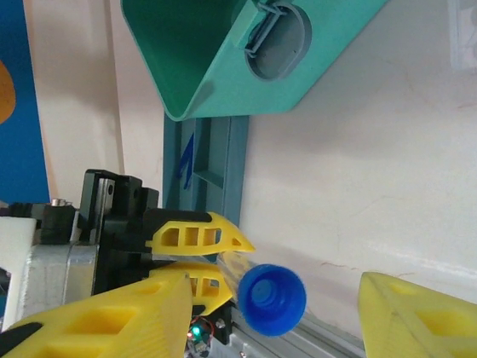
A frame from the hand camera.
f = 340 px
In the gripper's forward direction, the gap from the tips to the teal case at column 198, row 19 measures 31.6 centimeters.
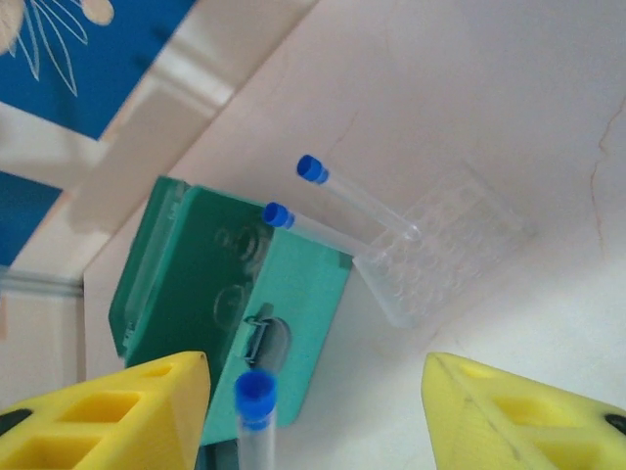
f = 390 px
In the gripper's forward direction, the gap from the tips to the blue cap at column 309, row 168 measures 16.8 centimeters.
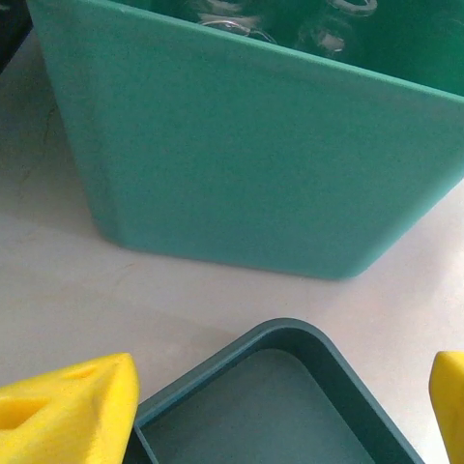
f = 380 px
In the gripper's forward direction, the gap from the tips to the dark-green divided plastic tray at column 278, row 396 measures 4.8 centimeters.
